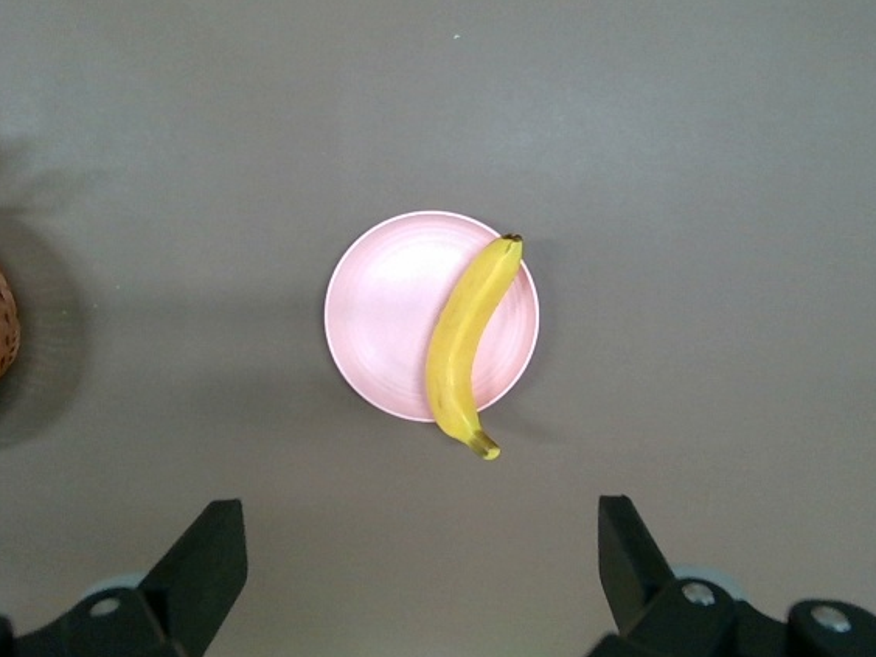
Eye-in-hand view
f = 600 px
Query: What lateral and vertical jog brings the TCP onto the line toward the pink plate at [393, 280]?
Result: 49 millimetres left and 23 millimetres up.
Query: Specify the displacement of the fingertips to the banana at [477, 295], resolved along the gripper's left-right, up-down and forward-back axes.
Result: 28 millimetres right, 14 millimetres up and 362 millimetres forward.
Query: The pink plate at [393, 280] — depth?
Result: 565 millimetres.
